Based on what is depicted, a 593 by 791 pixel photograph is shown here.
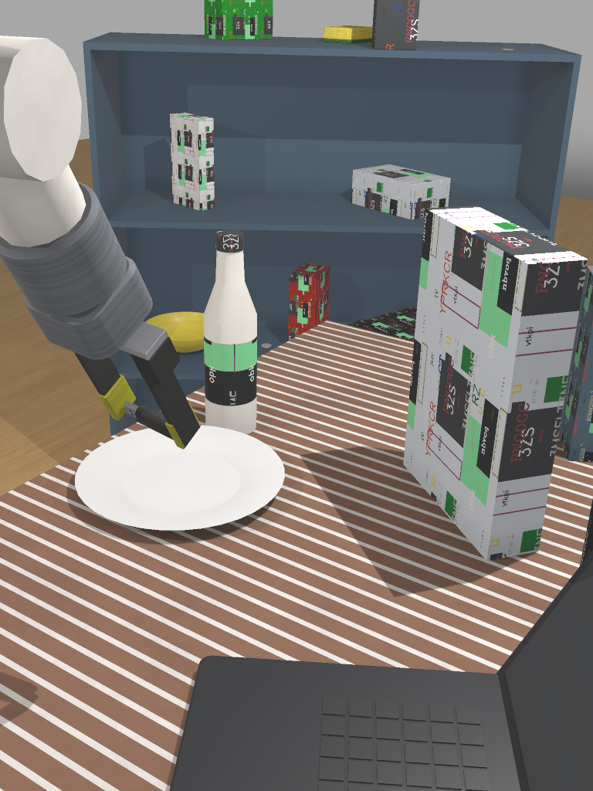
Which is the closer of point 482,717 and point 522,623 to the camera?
point 482,717

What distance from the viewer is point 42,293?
49.3cm

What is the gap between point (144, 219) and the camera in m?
1.739

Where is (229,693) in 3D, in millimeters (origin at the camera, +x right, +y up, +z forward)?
(-48, -216, 650)

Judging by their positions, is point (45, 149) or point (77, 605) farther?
point (77, 605)

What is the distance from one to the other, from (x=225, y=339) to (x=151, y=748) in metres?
0.474

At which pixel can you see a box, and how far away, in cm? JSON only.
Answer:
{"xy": [490, 373], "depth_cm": 78.0}

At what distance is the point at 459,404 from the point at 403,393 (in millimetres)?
310

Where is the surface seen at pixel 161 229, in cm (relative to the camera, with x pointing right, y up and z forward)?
(-30.3, 37.4, 201.7)

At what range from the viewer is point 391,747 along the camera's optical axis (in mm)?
608

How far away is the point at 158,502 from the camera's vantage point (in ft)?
2.936

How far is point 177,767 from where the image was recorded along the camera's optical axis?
589mm

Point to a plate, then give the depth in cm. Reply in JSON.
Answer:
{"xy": [179, 479], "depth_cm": 93.6}

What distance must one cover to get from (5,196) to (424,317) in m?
0.524

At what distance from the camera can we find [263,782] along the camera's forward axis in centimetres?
58.0

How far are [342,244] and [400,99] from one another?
0.336 m

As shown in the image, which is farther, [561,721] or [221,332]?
[221,332]

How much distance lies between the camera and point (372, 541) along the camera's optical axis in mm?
849

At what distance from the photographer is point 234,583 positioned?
786 mm
